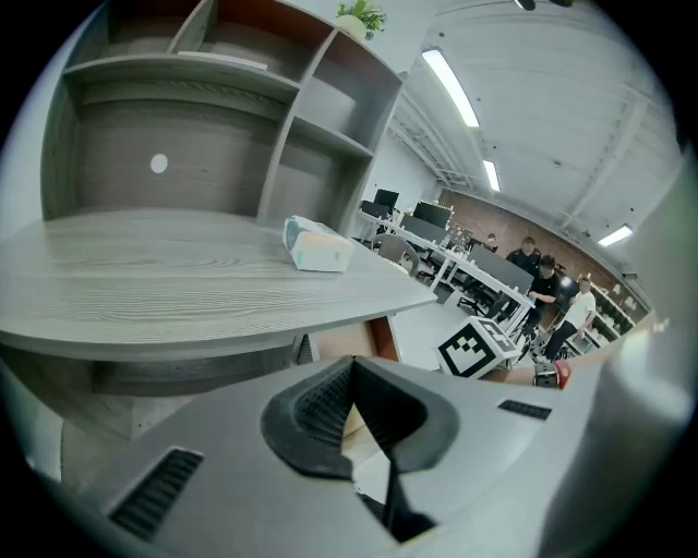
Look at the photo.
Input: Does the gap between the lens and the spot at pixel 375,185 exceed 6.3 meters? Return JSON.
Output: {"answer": false}
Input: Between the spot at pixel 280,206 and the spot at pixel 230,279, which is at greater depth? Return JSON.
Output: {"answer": "spot at pixel 280,206"}
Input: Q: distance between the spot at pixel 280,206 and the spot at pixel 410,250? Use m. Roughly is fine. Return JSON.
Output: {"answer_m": 1.5}
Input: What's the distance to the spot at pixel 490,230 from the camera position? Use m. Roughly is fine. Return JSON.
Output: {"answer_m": 3.5}
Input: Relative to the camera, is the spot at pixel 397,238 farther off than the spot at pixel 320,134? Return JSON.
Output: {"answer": true}
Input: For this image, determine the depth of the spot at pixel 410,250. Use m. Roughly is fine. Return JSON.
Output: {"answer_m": 1.7}
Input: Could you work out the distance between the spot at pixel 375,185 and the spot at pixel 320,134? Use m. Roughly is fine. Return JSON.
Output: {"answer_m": 3.6}
